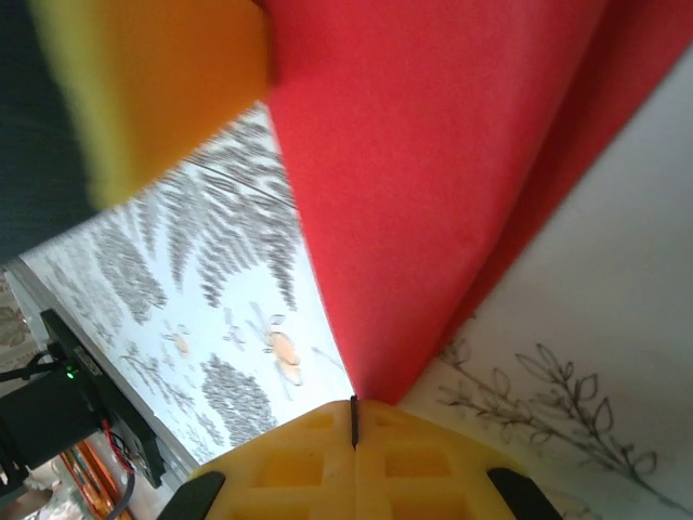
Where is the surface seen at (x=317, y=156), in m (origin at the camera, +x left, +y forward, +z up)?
(0.006, 0.078, 0.019)

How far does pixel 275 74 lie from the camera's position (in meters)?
0.075

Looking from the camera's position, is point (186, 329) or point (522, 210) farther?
point (186, 329)

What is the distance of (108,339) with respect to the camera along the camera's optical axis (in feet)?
0.902

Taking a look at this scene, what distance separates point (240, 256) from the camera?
0.115m

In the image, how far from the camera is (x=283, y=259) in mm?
101

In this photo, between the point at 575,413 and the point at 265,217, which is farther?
the point at 265,217

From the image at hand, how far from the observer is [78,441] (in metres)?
0.339

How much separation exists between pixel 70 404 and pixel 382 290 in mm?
353

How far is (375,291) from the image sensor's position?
0.264 feet

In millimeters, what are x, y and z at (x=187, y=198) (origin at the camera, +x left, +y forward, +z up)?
(47, 122, 18)

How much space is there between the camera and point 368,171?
0.071m

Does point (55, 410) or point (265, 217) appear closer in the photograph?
point (265, 217)

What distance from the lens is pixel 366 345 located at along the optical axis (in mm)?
88

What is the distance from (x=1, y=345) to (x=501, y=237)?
2.429ft

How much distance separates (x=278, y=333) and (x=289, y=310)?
0.040ft

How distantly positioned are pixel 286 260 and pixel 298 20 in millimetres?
51
